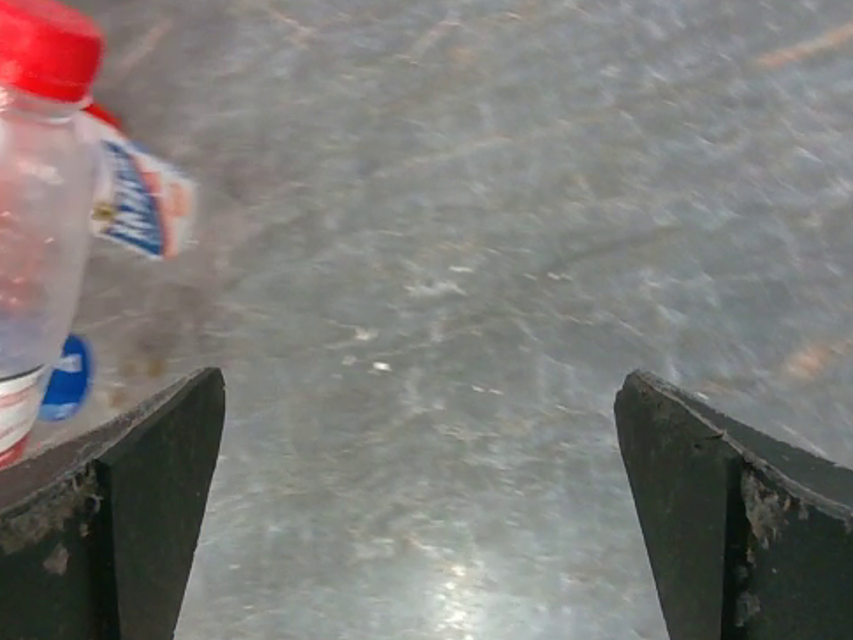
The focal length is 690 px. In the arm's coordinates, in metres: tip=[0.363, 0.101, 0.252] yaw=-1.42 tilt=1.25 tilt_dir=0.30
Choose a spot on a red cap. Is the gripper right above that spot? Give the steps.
Red cap: pixel (27, 41)
Going straight down, the gripper lands at: (610, 470)
Gap right in the image ≈ -0.088 m
Gap up in the image ≈ 0.088 m
Image right, in the arm's axes = (cos(yaw), sin(yaw)) = (cos(-1.42), sin(-1.42)) = (0.150, -0.989)
Image up, in the arm's axes = (-sin(yaw), cos(yaw)) = (0.989, 0.150)
Move = gap right × image right + gap up × image up = -0.088 × (0.150, -0.989) + 0.088 × (0.989, 0.150) = (0.074, 0.100) m
Goal = tip + move = (0.363, 0.101) + (0.074, 0.100) = (0.437, 0.201) m
Distance to move = √(0.074² + 0.100²) = 0.124 m
Lined up (within 0.02 m)? 0.124 ≥ 0.02, so no
